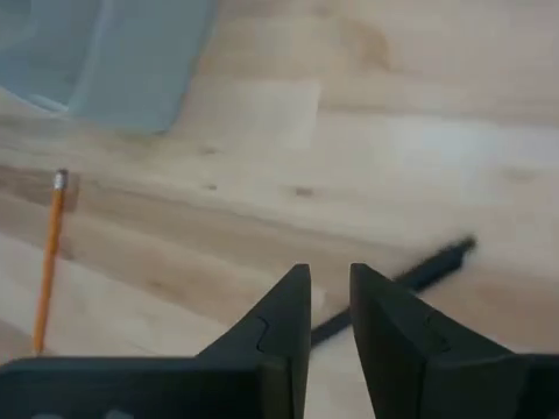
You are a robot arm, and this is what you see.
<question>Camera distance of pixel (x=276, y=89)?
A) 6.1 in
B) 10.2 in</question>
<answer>B)</answer>
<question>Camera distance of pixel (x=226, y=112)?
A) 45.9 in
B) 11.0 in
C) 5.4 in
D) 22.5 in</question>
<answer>B)</answer>
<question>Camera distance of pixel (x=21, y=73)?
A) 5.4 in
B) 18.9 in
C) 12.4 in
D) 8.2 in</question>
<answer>C)</answer>
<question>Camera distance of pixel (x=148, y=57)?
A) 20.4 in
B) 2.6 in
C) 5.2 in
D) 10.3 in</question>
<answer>D)</answer>
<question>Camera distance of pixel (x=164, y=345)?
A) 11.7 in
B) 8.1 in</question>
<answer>A)</answer>
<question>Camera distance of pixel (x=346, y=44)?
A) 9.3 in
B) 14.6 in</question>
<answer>A)</answer>
